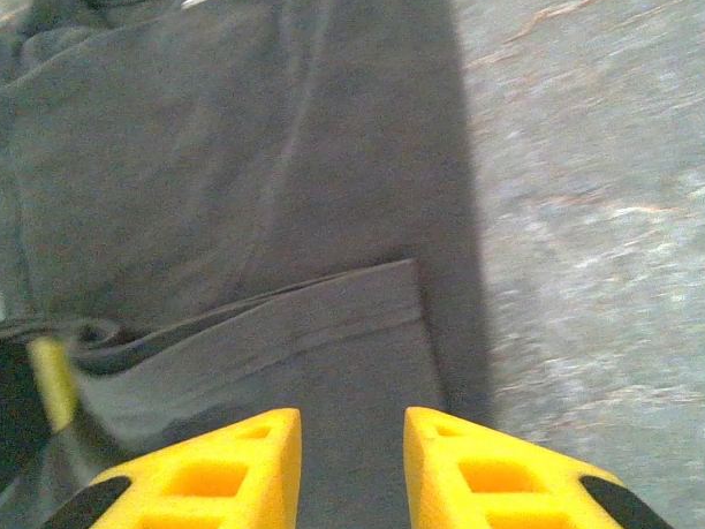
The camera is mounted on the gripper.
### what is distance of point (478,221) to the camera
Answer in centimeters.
17.9

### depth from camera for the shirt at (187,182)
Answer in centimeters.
22.3

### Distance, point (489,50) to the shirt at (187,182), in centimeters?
15.2

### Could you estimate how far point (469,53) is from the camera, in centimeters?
18.7

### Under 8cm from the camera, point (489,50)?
no

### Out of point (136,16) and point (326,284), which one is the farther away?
point (136,16)

